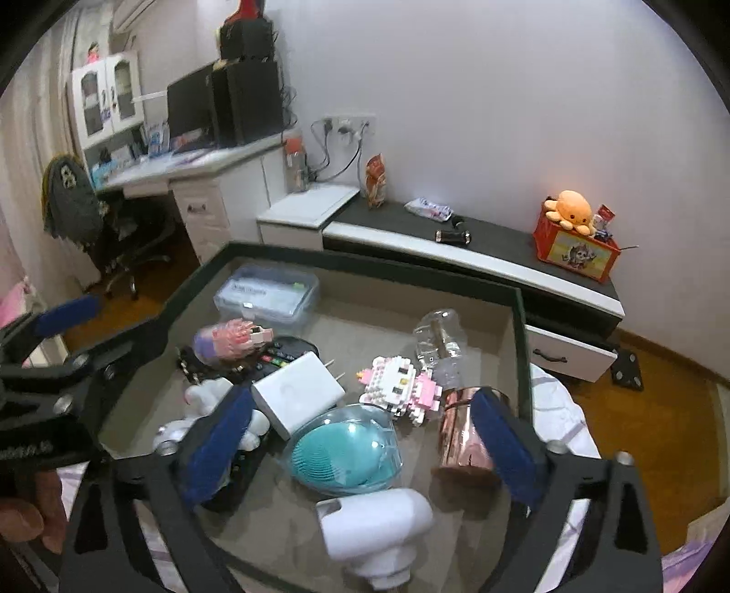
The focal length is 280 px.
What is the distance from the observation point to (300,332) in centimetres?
23.9

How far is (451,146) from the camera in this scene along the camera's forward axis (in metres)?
0.921

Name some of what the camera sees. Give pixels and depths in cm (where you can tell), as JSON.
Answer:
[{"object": "white charger", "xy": [297, 392], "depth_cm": 16.7}, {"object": "dark-rimmed tray", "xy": [365, 267], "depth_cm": 23.7}, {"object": "clear bottle", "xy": [438, 338]}, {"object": "rose-gold cup", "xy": [461, 438], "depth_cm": 14.0}, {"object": "clear case", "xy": [338, 452]}]

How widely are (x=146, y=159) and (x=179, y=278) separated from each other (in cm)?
99.2

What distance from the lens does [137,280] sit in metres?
1.499

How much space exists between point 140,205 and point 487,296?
191.5 centimetres

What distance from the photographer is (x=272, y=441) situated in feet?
0.559

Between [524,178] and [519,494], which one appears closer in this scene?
[519,494]

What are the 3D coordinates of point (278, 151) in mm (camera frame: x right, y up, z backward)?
(-346, 692, -1030)

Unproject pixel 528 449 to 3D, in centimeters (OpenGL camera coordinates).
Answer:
(5.0, -4.1, -6.5)

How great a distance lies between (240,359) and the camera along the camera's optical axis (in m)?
0.195

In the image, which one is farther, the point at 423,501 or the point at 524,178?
the point at 524,178

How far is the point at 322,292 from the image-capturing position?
0.857ft

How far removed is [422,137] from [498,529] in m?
1.180

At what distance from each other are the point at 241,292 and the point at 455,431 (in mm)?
203

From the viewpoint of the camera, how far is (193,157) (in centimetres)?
90.8

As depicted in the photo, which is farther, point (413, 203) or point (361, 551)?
point (413, 203)

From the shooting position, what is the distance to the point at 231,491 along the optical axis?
0.135 meters
